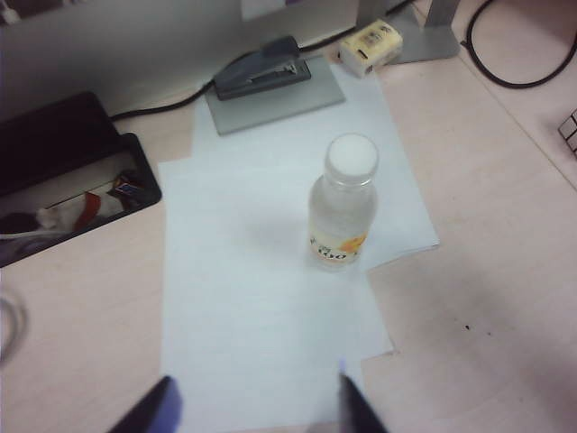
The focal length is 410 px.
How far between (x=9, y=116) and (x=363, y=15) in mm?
479

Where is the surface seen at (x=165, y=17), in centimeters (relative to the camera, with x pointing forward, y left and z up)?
(46.9, 14.9, 22.8)

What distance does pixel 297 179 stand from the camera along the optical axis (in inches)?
20.50

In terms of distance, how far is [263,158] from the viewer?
533mm

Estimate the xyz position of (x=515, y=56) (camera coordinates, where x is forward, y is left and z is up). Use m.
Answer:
(0.609, -0.324, 0.239)

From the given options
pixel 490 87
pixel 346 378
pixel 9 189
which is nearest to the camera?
pixel 346 378

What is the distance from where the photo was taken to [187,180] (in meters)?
0.518

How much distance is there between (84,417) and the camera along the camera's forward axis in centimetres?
41.1

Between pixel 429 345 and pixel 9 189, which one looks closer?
pixel 429 345

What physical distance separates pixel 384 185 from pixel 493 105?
0.673 ft

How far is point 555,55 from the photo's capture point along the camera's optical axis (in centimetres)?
61.1

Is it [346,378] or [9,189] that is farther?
[9,189]

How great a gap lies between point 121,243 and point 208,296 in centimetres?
12.5

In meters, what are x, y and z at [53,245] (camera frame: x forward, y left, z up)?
(0.482, 0.284, -0.033)

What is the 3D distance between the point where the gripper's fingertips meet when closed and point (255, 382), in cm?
35.8

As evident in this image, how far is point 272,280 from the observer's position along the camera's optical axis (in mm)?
469

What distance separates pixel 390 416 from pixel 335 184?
257 mm

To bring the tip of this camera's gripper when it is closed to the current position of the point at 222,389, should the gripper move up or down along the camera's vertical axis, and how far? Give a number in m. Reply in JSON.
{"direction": "down", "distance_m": 0.139}

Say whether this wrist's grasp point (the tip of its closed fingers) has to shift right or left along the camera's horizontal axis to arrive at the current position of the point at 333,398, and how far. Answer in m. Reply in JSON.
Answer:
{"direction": "right", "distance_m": 0.047}

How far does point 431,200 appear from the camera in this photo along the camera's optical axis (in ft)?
1.682

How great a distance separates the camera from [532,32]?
2.065 ft

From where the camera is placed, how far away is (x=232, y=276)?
470mm

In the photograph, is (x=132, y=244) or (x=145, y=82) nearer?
(x=132, y=244)

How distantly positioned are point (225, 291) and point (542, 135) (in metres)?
0.463

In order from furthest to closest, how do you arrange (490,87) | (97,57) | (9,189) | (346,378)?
(490,87) > (9,189) > (97,57) > (346,378)

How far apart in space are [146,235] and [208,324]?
0.132 meters

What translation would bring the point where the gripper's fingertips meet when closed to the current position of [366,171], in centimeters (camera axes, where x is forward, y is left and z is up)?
(20.4, -6.1, 7.1)
